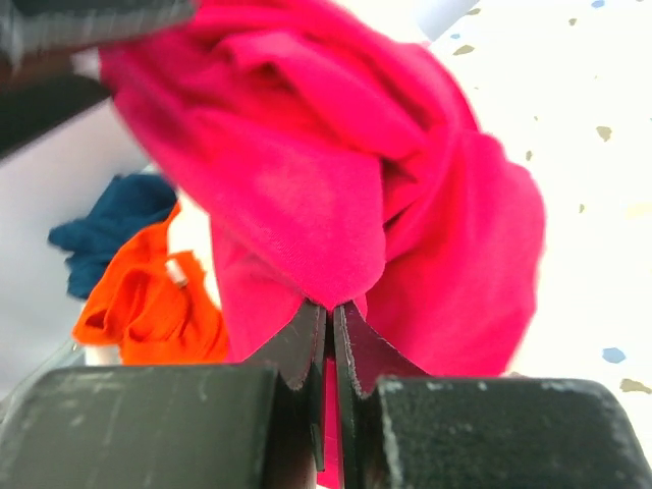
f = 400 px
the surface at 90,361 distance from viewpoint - 0.348 m
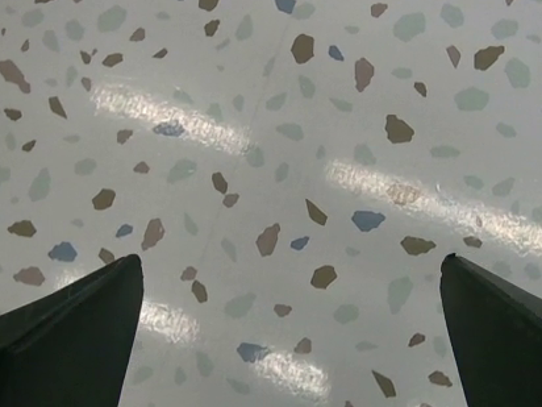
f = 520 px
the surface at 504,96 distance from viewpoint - 0.298 m
